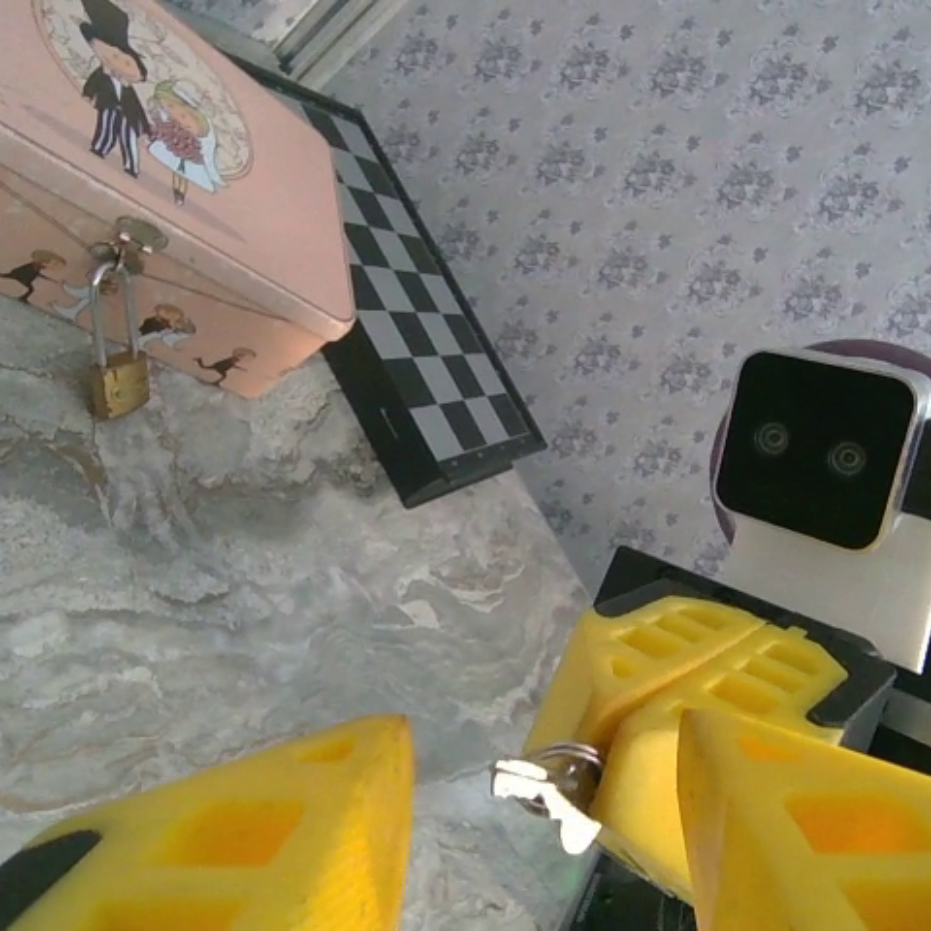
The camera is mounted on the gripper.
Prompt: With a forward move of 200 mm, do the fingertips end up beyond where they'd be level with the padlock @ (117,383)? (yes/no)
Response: no

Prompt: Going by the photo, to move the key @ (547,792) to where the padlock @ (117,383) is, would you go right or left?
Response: left

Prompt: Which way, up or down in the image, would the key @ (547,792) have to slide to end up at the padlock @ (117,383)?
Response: up

